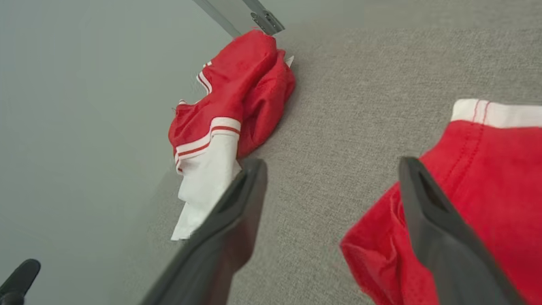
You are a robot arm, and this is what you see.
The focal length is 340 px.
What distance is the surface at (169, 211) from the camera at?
Maybe 44.8 cm.

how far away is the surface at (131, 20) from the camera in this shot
86.1 cm.

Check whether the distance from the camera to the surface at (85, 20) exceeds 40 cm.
yes

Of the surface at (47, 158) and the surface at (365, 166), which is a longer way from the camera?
I think the surface at (47, 158).

